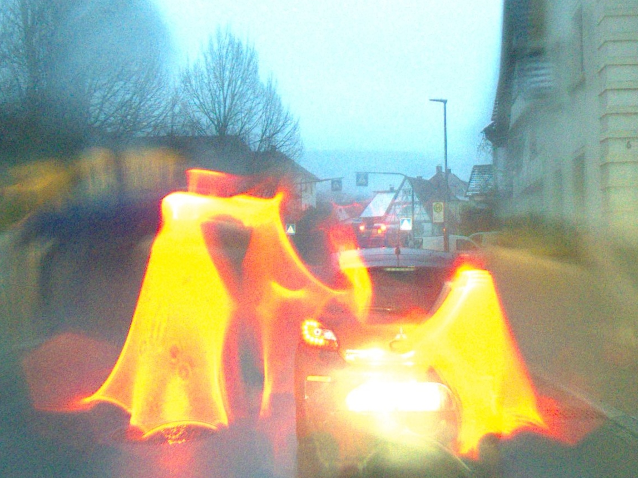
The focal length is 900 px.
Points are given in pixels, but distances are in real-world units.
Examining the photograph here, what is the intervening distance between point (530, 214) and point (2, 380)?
1695cm

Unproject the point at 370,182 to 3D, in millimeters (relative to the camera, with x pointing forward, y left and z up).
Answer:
(61064, -3535, 3679)

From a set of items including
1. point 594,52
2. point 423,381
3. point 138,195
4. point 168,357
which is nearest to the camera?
point 423,381

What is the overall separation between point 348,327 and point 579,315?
9716mm

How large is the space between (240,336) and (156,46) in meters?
20.8

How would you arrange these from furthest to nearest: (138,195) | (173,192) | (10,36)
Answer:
(173,192), (138,195), (10,36)

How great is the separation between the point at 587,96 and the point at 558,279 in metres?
3.49

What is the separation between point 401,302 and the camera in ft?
21.0

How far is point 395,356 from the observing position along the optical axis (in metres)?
6.30

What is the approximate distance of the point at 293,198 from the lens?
70.5 meters

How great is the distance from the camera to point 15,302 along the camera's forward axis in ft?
68.3

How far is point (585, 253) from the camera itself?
16.7 meters

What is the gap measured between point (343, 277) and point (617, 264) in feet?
29.1

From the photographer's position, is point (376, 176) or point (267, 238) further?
point (267, 238)

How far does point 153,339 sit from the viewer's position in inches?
554

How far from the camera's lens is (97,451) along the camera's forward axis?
6996 millimetres

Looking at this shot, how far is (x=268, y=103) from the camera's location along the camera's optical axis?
45251mm

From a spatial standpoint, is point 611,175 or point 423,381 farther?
point 611,175

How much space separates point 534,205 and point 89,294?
44.6 feet

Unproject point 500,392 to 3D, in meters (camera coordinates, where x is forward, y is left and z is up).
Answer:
(6.27, -1.28, -1.03)

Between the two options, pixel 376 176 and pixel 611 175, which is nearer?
pixel 611 175

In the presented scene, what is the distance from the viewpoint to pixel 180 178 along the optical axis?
3190cm

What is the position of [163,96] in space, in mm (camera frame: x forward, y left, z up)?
(26803, 4547, 3982)
